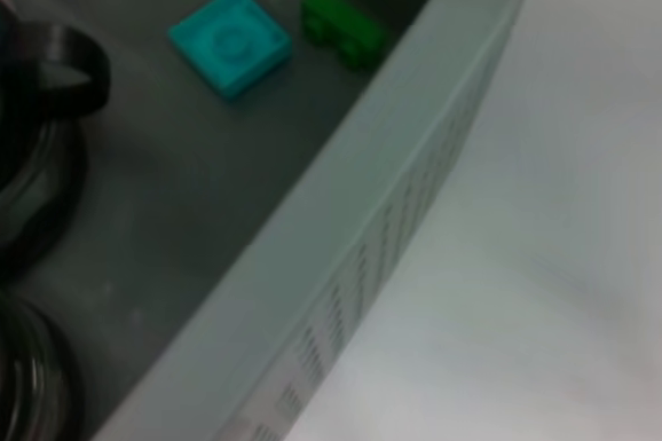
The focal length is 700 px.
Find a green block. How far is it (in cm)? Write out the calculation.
Location: (341, 26)
Opposite edges: (329, 47), (355, 9)
Apparent size = sqrt((355 - 329)**2 + (47 - 9)**2) = 46 px
Physical size ~ 1.7 cm
Distance from the camera = focal length * physical size / apparent size = 700 * 1.7 / 46 = 25.9 cm
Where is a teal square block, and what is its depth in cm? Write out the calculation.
Location: (231, 39)
Opposite edges: (195, 68), (269, 14)
Apparent size = sqrt((269 - 195)**2 + (68 - 14)**2) = 92 px
Physical size ~ 3.4 cm
Distance from the camera = focal length * physical size / apparent size = 700 * 3.4 / 92 = 25.9 cm
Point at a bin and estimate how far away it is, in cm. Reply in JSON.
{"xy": [375, 147], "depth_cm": 8.5}
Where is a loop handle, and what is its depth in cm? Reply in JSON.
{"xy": [72, 67], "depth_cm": 16.8}
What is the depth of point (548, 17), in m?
0.27
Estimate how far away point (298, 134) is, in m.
0.25
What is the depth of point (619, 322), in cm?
23.5
